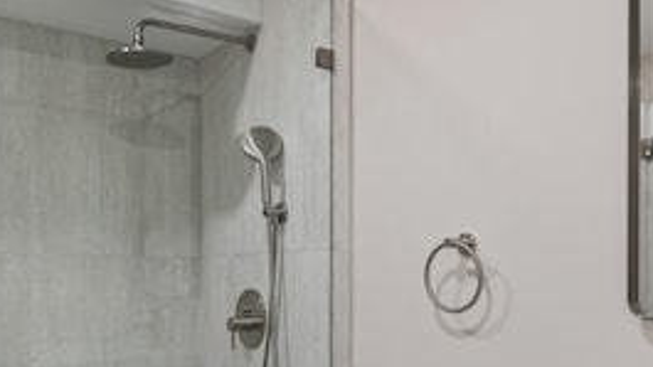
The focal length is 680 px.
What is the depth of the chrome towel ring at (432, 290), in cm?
157.1
